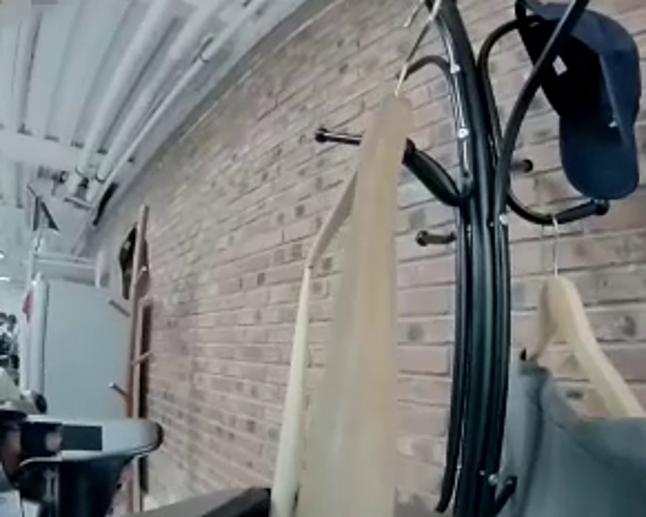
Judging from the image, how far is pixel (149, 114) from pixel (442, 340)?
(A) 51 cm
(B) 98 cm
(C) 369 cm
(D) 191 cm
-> (D) 191 cm
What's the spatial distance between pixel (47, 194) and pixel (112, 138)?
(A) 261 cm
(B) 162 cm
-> (B) 162 cm
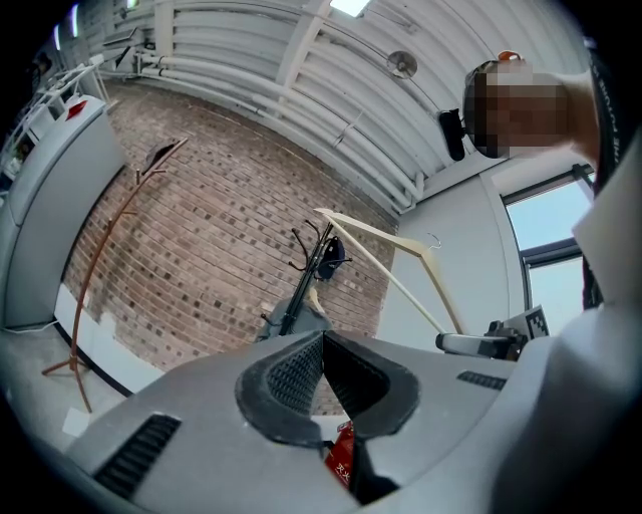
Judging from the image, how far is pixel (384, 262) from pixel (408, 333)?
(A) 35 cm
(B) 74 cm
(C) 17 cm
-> (B) 74 cm
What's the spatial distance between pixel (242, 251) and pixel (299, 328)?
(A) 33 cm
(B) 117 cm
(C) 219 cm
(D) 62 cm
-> (D) 62 cm
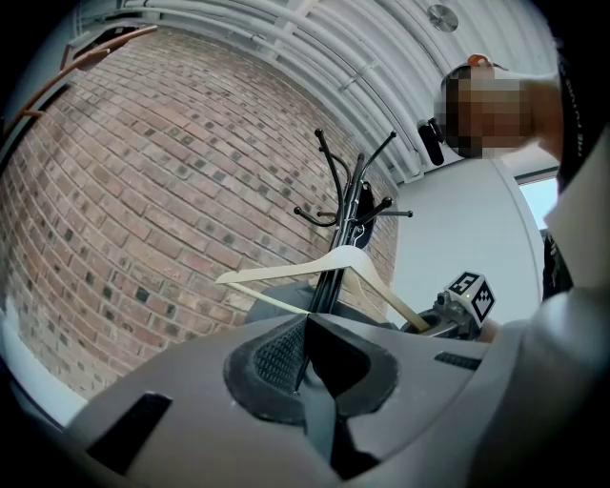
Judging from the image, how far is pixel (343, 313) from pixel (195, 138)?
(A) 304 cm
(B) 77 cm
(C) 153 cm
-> (B) 77 cm
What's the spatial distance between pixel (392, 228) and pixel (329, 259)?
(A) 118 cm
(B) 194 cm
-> (A) 118 cm
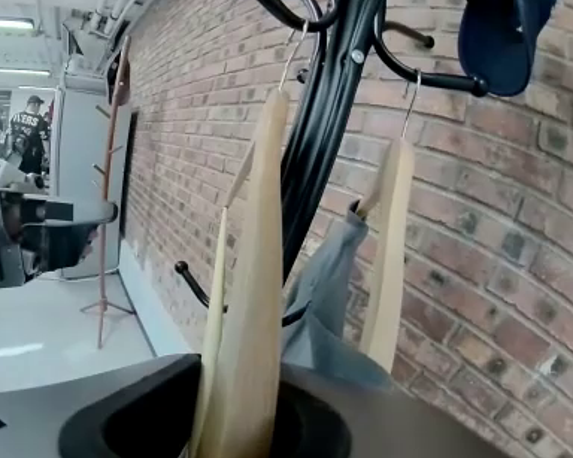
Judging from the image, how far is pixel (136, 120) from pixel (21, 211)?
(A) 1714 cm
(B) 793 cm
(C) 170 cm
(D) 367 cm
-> (C) 170 cm
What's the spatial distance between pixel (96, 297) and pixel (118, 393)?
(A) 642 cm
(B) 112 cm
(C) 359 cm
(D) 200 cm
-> (D) 200 cm
